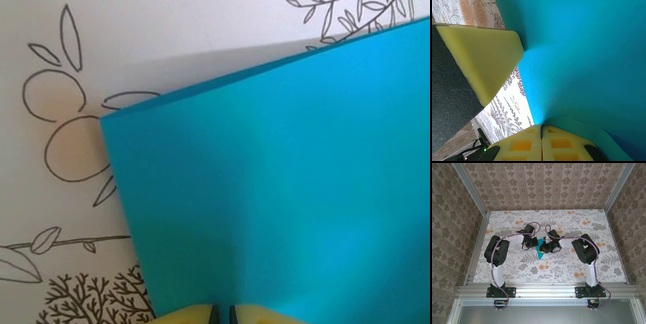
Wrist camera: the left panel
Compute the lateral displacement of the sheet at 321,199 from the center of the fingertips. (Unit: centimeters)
2.3 centimeters right.
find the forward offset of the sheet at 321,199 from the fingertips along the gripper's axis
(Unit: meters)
0.015 meters.
